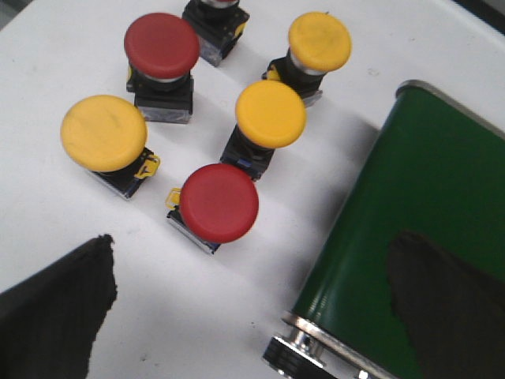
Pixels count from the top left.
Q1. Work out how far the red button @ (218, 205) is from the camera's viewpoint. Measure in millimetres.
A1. 181 mm

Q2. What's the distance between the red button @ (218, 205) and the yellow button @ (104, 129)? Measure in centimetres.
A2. 6.4 cm

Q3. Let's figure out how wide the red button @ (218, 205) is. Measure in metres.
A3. 0.037 m

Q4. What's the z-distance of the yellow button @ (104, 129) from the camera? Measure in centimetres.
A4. 18.2 cm

